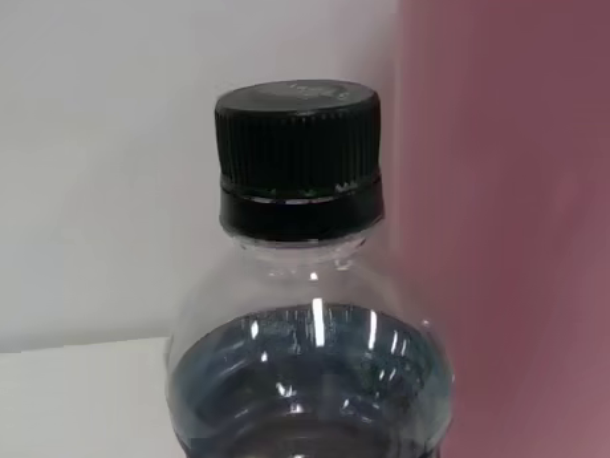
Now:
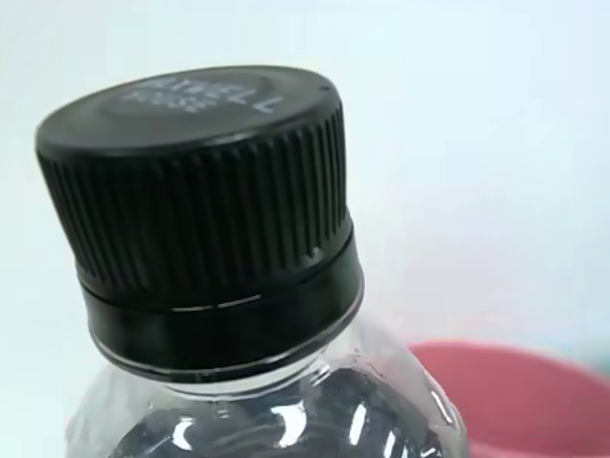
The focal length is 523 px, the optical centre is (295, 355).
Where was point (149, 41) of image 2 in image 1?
out of view
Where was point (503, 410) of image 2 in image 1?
out of view
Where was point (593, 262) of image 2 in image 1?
out of view
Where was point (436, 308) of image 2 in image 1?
out of view
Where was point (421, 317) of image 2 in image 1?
out of view
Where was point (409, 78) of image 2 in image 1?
out of view
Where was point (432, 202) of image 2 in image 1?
out of view
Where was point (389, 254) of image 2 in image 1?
out of view
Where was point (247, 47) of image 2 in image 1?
out of view
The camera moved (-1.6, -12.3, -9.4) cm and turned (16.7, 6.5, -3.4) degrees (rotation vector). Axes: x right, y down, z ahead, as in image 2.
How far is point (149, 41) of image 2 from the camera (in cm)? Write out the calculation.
Match in image 1: out of view, so can't triangulate
Depth by eye ≈ 30.0 cm
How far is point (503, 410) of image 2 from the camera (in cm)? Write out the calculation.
Match in image 1: out of view, so can't triangulate
Depth by eye ≈ 36.5 cm
